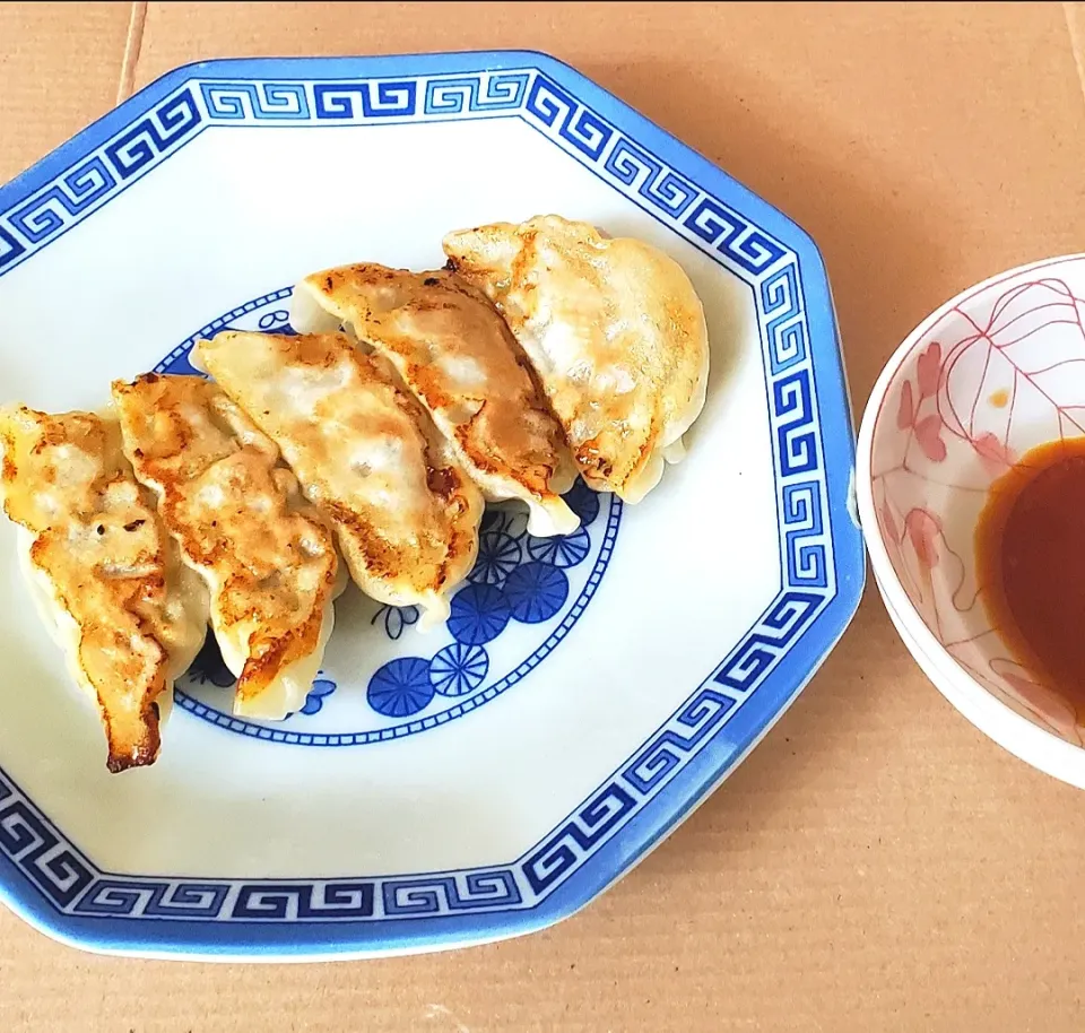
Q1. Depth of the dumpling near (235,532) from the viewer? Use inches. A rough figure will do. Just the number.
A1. 14

